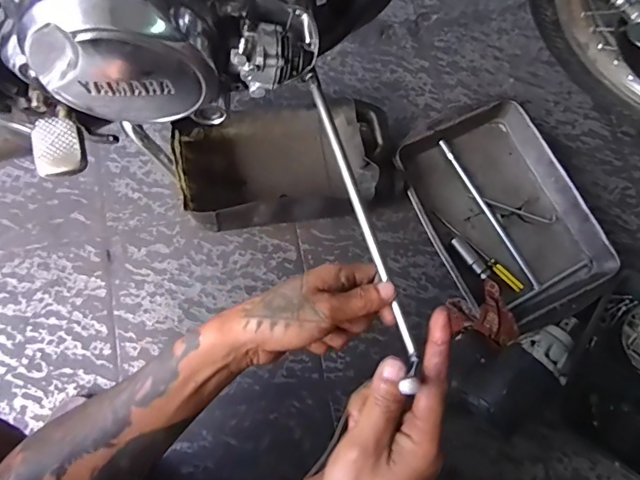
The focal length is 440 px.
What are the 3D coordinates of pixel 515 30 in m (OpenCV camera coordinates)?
(0.359, -0.384, 0.797)

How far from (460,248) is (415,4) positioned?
0.468 metres

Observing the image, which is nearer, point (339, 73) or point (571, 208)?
point (571, 208)

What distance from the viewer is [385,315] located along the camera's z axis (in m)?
0.351

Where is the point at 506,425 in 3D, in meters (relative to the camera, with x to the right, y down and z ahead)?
(0.185, 0.183, 0.431)

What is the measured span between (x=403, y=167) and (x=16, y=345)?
25.35 inches

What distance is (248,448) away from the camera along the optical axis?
633mm

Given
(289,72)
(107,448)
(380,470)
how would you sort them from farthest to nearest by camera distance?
(289,72), (107,448), (380,470)

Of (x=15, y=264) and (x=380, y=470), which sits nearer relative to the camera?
(x=380, y=470)

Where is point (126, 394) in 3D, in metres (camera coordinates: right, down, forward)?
(-0.140, 0.112, 0.326)

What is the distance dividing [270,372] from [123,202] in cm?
35.4

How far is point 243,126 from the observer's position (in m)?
0.710

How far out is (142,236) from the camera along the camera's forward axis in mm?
708

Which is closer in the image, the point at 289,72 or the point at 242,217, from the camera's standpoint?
the point at 289,72

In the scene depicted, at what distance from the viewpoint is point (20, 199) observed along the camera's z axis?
71.9 cm

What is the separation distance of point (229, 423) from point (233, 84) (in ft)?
1.540

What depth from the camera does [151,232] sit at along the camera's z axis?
2.330 ft

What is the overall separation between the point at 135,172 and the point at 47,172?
32.8 cm

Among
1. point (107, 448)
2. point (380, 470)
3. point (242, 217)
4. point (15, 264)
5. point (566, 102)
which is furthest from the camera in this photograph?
point (566, 102)

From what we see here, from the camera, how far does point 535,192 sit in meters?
0.722

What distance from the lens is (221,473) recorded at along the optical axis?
0.623 metres

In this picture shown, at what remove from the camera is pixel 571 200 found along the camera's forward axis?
67.6cm

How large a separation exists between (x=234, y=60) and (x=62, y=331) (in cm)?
53.0
